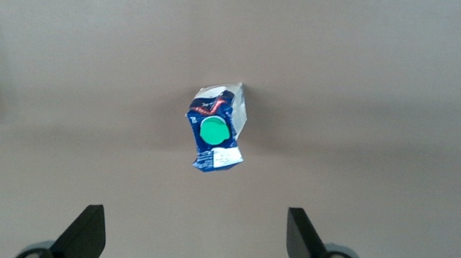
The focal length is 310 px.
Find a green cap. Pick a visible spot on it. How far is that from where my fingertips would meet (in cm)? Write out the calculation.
Where the fingertips would meet: pixel (199, 215), depth ≈ 16.4 cm
Green cap: pixel (214, 131), depth ≈ 38.6 cm
Forward = object depth − fingertip depth = 38.6 − 16.4 = 22.2 cm
Right of the fingertips ≈ 0.5 cm
Down from the fingertips ≈ -2.4 cm
Total distance = √(forward² + right² + down²) = √(22.2² + 0.5² + (-2.4)²) = 22.3 cm
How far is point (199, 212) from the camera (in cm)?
61.4
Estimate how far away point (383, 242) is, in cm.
59.0
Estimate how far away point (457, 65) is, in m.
0.507
